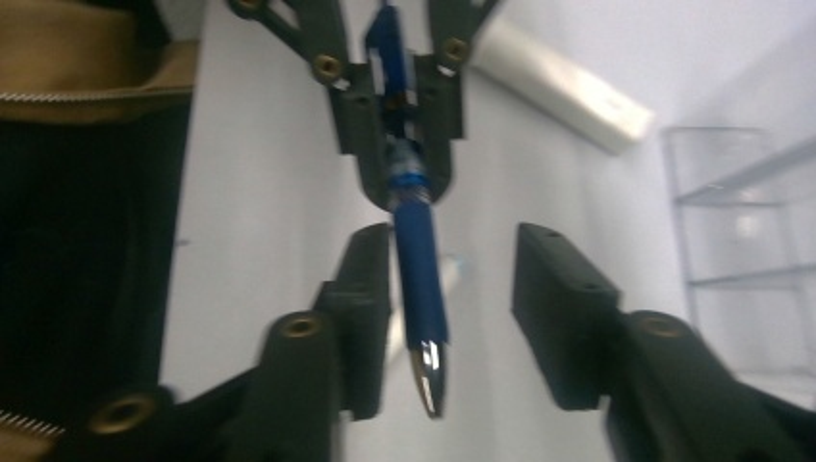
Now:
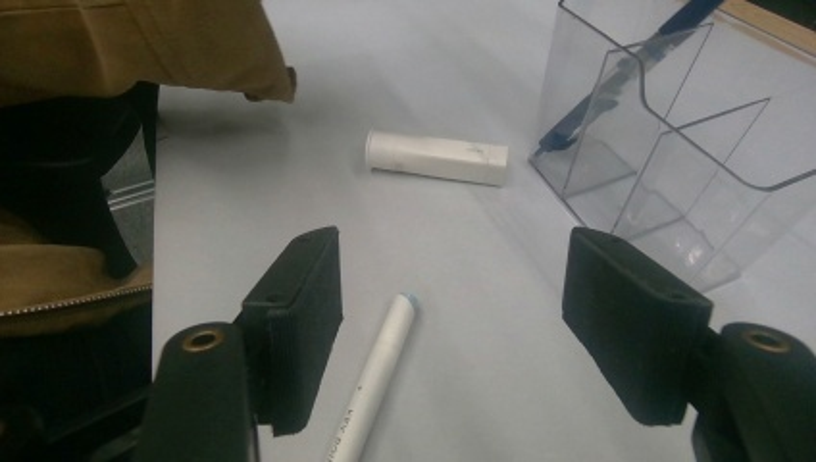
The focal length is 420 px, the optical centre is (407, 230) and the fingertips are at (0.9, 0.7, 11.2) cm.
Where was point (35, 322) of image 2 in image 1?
[56, 111]
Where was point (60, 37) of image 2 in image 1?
out of view
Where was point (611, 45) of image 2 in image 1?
out of view
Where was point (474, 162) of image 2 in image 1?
[606, 120]
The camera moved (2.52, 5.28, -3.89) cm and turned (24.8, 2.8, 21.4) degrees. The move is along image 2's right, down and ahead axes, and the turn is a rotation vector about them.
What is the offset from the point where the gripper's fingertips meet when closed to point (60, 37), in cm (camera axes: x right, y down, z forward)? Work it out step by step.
In image 1: out of view, so can't triangulate
Depth by eye ≈ 21.8 cm
Right of the camera ≈ -18.2 cm
Down from the camera ≈ -10.1 cm
Offset = (right, down, depth) − fingertips = (-18.2, -10.1, 21.8) − (0.9, 0.7, 11.2) = (-19.1, -10.8, 10.6) cm
Is that point where the fingertips would close? no
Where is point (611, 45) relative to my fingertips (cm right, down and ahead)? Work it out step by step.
In image 1: out of view, so can't triangulate
Depth by eye ≈ 17.9 cm
Right of the camera ≈ 8.8 cm
Down from the camera ≈ -8.0 cm
Offset = (right, down, depth) − fingertips = (8.8, -8.0, 17.9) − (0.9, 0.7, 11.2) = (7.9, -8.7, 6.7) cm
Is that point where the fingertips would close? no
